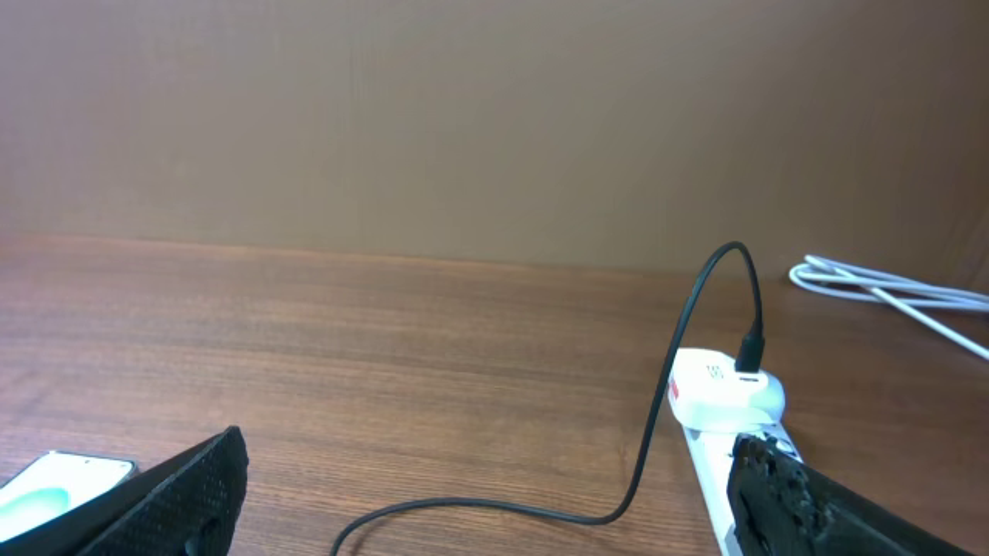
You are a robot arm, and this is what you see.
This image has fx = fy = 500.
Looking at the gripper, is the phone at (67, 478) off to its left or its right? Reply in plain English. The answer is left.
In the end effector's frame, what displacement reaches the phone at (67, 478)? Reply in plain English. It's 26.3 cm to the left, 17.0 cm down and 15.4 cm forward.
